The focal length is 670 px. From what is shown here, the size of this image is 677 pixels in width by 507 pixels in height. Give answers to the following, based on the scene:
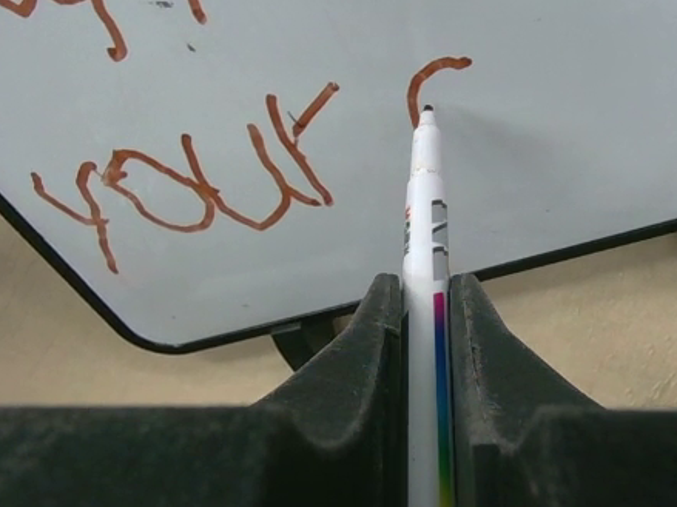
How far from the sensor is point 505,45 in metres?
0.178

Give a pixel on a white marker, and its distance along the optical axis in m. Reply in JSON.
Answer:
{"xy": [424, 187], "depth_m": 0.159}

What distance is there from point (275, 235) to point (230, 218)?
1.6 cm

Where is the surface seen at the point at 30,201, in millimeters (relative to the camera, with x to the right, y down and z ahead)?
(-101, -18, 237)

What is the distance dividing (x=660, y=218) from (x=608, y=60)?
64 millimetres

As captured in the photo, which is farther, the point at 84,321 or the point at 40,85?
the point at 84,321

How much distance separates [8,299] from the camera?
13.61 inches

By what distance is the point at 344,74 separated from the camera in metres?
0.191

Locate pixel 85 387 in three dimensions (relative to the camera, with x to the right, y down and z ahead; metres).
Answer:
(-0.112, 0.060, 0.324)

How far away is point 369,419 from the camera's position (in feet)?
0.239

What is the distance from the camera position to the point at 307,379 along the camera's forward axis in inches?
3.56

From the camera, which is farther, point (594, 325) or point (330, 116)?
point (594, 325)

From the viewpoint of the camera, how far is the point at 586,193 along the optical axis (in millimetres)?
209

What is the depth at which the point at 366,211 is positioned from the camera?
226 mm

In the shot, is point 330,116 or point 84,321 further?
point 84,321

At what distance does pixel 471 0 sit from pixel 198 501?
16.4 cm

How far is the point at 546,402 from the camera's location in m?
0.078

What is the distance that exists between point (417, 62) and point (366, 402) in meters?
0.128
